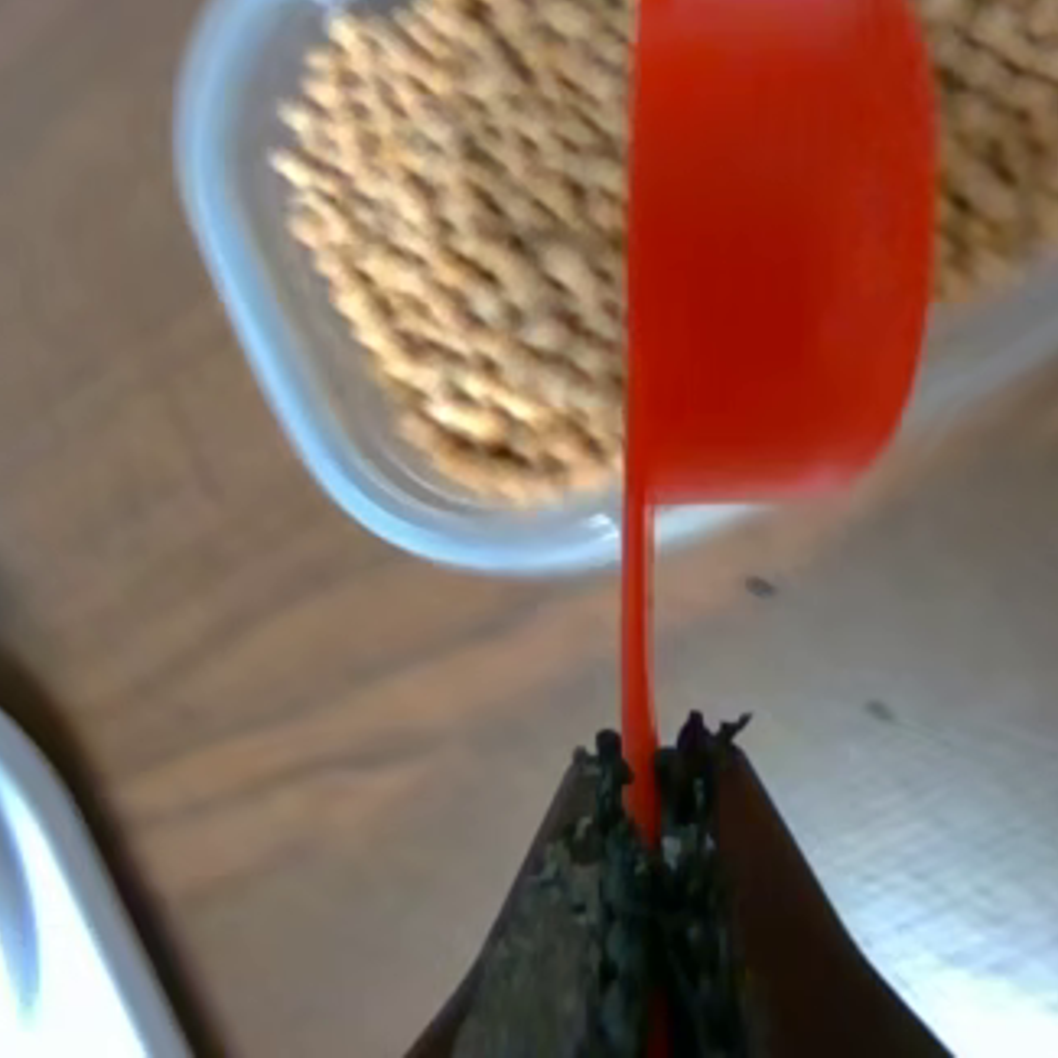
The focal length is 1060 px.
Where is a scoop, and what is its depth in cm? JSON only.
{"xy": [782, 157], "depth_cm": 9.9}
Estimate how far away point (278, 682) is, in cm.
25.8
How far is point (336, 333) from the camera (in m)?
0.185
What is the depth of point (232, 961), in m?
0.262
